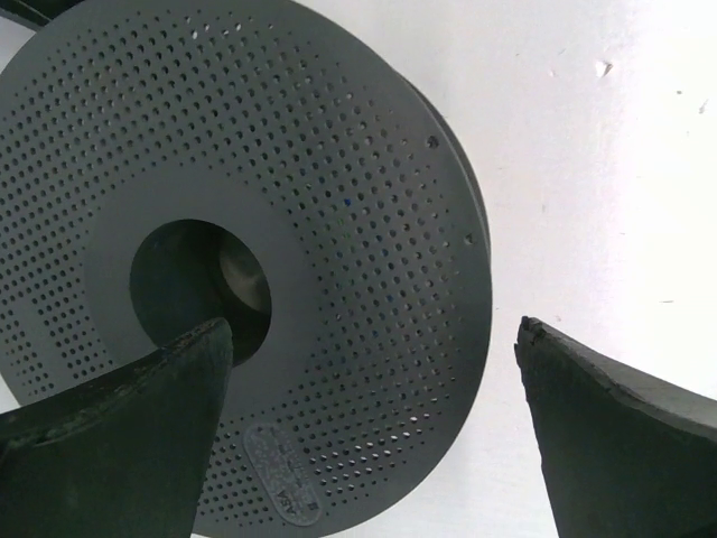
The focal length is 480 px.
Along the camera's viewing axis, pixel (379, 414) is 0.161 m out.
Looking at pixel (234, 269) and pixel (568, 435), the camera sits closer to pixel (568, 435).
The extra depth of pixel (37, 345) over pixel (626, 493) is 0.111 m.
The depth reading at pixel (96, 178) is 0.169 m.
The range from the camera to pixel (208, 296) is 0.191 m.
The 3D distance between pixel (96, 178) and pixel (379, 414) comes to 0.126 m.
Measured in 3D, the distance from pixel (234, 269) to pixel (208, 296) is 0.014 m.
